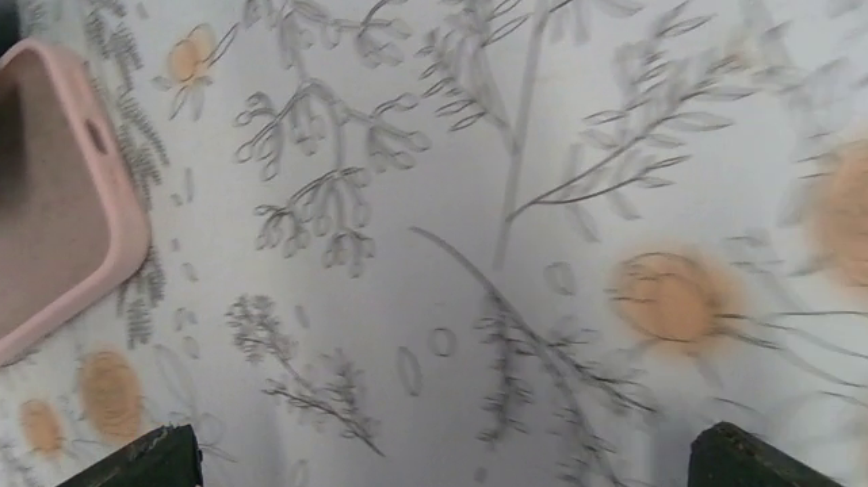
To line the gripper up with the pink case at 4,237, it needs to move 14.5 cm left.
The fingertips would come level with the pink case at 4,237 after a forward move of 10.2 cm.
